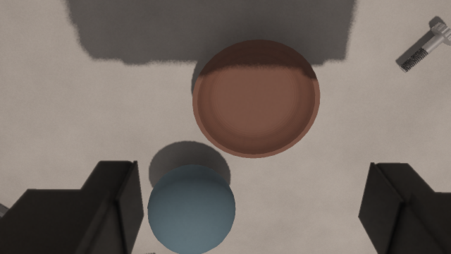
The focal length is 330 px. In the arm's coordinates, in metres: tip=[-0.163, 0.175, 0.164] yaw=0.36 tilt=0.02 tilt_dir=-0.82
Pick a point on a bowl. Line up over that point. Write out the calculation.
Bowl: pixel (256, 99)
Spot straight below the gripper: (239, 92)
Offset right in the image: about 0.010 m
Offset up in the image: about -0.005 m
Image right, in the arm's axes = (cos(yaw), sin(yaw)) = (cos(0.36), sin(0.36)) = (0.936, 0.352)
Image up, in the arm's axes = (-sin(yaw), cos(yaw)) = (-0.352, 0.936)
Move = offset right * image right + offset up * image up = 0.010 * (0.936, 0.352) + (-0.005) * (-0.352, 0.936) = (0.011, -0.001) m
New position = tip + move = (-0.163, 0.175) + (0.011, -0.001) = (-0.152, 0.174) m
Distance to move = sqrt(0.011^2 + (-0.001)^2) = 0.011 m
Lined up to begin with (within 0.02 m)? 0.011 < 0.02, so yes
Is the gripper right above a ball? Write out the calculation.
Ball: pixel (191, 209)
Spot straight below the gripper: (239, 92)
Offset right in the image: about -0.028 m
Offset up in the image: about -0.054 m
Image right, in the arm's axes = (cos(yaw), sin(yaw)) = (cos(0.36), sin(0.36)) = (0.936, 0.352)
Image up, in the arm's axes = (-sin(yaw), cos(yaw)) = (-0.352, 0.936)
Move = offset right * image right + offset up * image up = -0.028 * (0.936, 0.352) + (-0.054) * (-0.352, 0.936) = (-0.007, -0.060) m
New position = tip + move = (-0.163, 0.175) + (-0.007, -0.060) = (-0.170, 0.115) m
Distance to move = sqrt((-0.007)^2 + (-0.060)^2) = 0.060 m
Lined up (within 0.02 m)? 0.060 >= 0.02, so no
